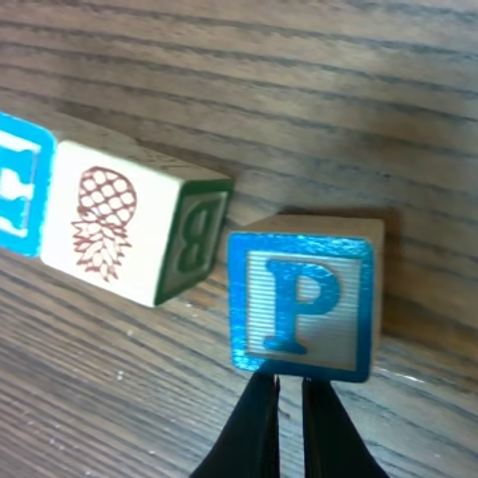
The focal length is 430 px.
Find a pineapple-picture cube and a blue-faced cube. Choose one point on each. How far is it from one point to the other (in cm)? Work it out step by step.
Pineapple-picture cube: at (136, 211), depth ~ 9.1 cm
Blue-faced cube: at (303, 258), depth ~ 8.3 cm
Difference in the image plane ~ 3.7 cm
Depth difference = 9.1 - 8.3 = 0.8 cm
Distance = sqrt(difference in the image plane**2 + depth difference**2) = sqrt(3.7**2 + 0.8**2) = 3.8 cm
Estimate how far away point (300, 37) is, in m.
0.11
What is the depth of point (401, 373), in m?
0.11
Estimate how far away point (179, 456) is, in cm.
13.6
